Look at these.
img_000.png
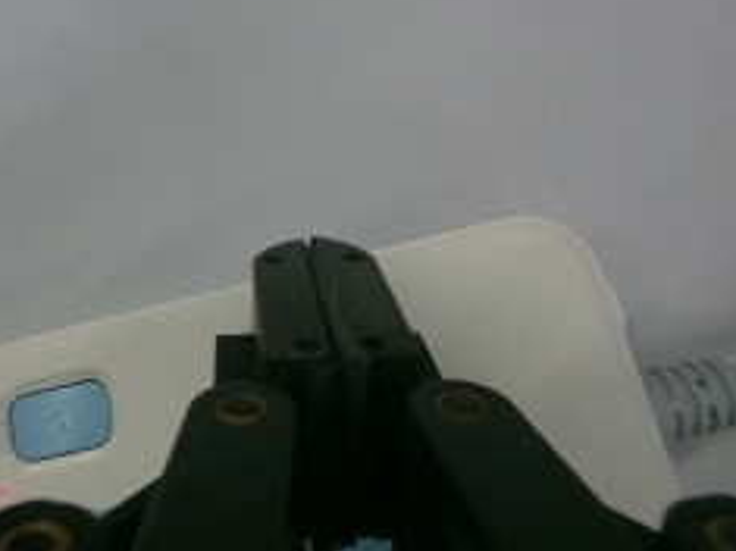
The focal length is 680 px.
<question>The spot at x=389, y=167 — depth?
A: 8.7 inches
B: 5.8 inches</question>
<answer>B</answer>
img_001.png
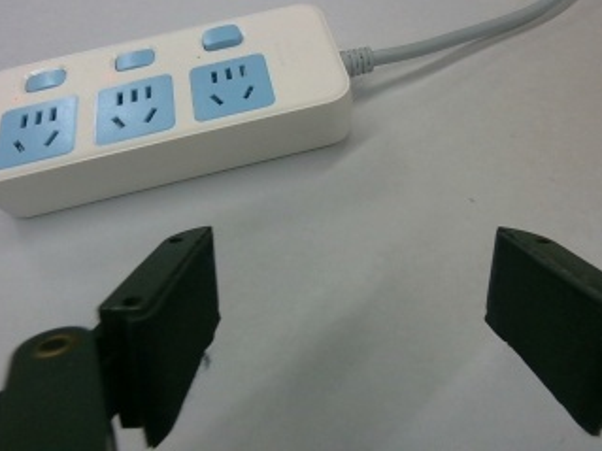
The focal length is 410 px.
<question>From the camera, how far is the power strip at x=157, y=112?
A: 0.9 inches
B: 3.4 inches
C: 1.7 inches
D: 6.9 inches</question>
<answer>D</answer>
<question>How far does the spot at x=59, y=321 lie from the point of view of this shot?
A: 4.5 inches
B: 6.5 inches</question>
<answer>B</answer>
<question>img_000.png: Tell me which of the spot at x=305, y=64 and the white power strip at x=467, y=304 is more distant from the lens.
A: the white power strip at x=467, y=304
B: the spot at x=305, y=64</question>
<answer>B</answer>
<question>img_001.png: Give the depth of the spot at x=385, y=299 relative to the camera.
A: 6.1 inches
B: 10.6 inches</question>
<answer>A</answer>
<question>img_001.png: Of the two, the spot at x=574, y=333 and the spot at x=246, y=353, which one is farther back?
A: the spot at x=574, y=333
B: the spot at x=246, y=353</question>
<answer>B</answer>
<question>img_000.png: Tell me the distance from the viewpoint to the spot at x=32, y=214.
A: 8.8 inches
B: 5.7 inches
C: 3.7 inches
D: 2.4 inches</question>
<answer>B</answer>
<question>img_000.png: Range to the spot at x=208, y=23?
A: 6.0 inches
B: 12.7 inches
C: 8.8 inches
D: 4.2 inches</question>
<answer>A</answer>
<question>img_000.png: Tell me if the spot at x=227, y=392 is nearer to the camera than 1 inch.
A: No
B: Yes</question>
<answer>A</answer>
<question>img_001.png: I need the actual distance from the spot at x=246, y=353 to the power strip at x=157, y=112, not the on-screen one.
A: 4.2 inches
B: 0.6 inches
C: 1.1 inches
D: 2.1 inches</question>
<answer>A</answer>
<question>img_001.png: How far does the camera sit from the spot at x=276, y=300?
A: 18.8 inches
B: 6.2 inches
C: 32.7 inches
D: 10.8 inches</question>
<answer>B</answer>
